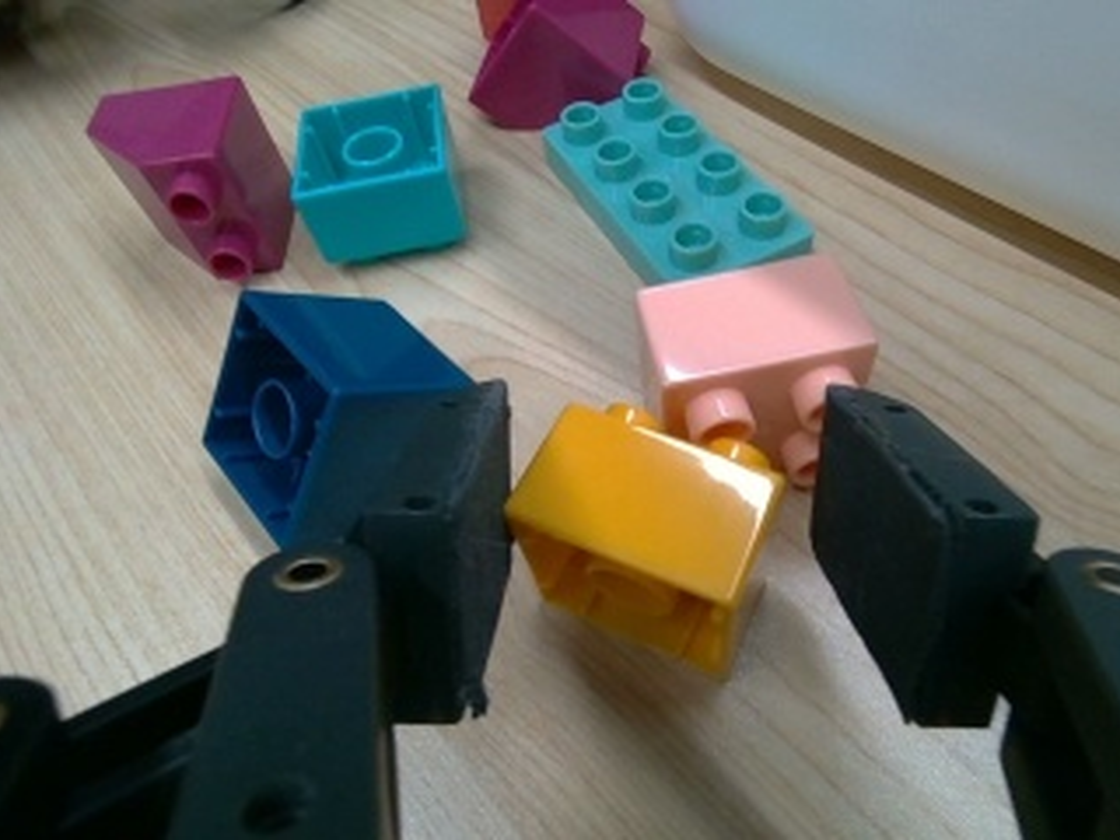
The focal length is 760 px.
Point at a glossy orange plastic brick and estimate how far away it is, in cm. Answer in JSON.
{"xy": [638, 509], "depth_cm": 8.0}
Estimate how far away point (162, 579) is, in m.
0.132
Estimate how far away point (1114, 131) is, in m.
0.123
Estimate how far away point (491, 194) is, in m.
0.182
